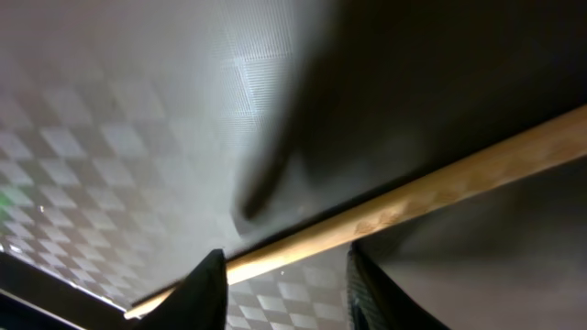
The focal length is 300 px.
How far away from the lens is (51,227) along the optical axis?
0.131 m

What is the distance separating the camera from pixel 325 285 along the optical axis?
0.107m

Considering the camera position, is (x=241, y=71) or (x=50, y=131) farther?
(x=50, y=131)

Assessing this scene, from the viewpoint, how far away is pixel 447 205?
0.071 meters

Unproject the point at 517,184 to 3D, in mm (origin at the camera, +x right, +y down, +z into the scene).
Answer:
(49, 5, 64)

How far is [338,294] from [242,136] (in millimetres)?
71

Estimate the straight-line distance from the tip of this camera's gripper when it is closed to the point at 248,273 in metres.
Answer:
0.021

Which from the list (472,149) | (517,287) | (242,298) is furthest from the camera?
(242,298)

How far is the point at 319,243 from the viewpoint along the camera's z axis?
0.087 m

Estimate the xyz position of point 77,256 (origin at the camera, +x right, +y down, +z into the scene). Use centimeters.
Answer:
(-10.4, 4.5, 14.3)

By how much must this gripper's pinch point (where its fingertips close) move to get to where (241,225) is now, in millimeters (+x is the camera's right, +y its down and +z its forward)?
(-16, -15, 2)

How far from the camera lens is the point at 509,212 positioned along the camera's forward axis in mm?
69

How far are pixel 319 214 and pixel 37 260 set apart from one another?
169 mm

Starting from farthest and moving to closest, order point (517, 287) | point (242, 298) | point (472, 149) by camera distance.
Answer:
1. point (242, 298)
2. point (517, 287)
3. point (472, 149)

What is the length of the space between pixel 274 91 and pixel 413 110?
0.095ft

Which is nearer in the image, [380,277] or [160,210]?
[380,277]

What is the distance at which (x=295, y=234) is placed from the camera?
0.093 m

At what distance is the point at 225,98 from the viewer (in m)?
0.069

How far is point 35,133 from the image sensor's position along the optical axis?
0.093 m

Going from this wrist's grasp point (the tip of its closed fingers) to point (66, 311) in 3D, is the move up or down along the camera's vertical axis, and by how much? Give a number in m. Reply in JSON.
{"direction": "down", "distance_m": 0.053}

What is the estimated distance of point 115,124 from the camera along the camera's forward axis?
82mm

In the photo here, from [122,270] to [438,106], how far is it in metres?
0.151

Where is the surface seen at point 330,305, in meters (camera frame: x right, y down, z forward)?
(0.016, 0.055, 0.115)

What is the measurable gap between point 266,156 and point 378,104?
0.100ft

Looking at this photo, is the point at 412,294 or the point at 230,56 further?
the point at 412,294

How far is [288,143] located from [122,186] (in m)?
0.063

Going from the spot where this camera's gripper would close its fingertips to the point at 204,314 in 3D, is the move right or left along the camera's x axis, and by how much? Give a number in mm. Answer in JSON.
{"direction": "left", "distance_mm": 21}
